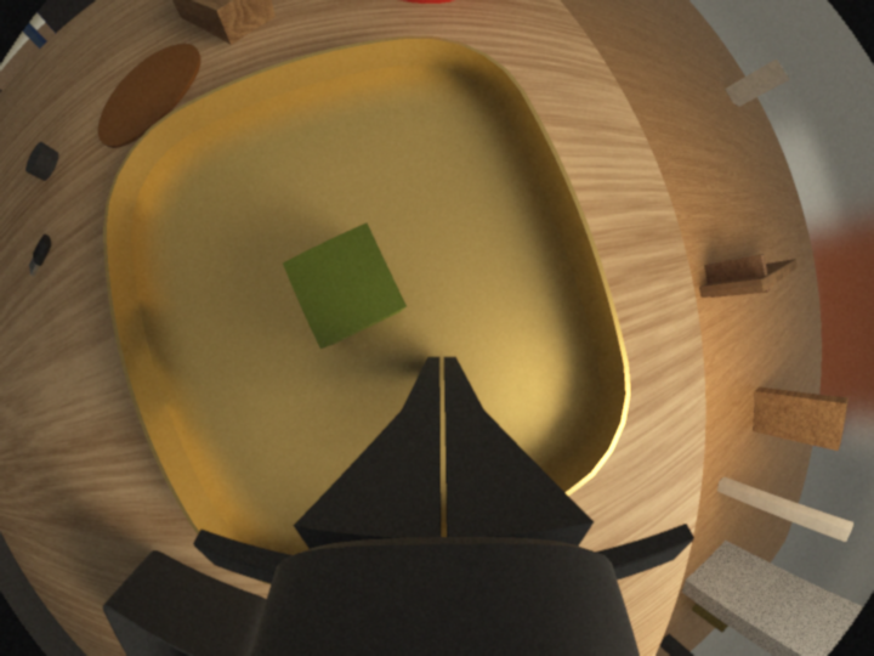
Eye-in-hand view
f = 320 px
Need depth of the cube at x=344, y=286 from the camera.
Answer:
Roughly 107mm from the viewpoint.
gripper pushed 95mm where it points... still short of the coaster at x=162, y=103?
Answer:
No
Looking at the gripper, is the cube at x=344, y=286 off to its left or its right?
Answer:
I'm going with left.
What is the remaining forward travel for the fingers to reach the tray at x=440, y=233?
Answer:
Approximately 31mm.
What distance is the spot at pixel x=279, y=156 from the camera at?
Answer:
133mm.
am i left of the coaster at x=162, y=103
Answer:
No
